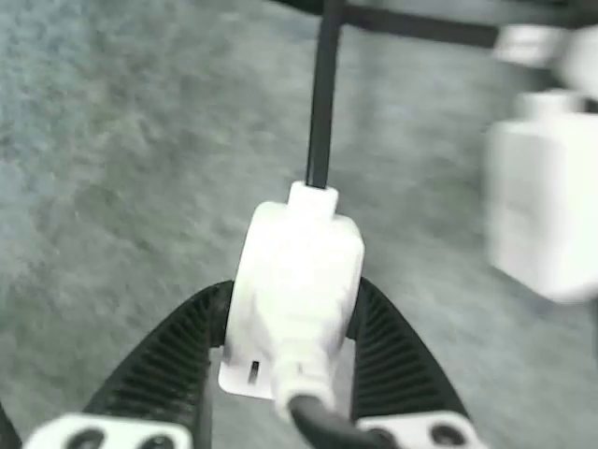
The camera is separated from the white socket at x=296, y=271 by 114 mm.
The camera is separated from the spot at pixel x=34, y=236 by 159 mm.
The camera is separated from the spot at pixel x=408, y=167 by 145 mm.
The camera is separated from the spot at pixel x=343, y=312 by 114 mm.
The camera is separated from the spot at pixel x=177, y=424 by 78 mm.
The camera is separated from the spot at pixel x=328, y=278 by 114 mm.
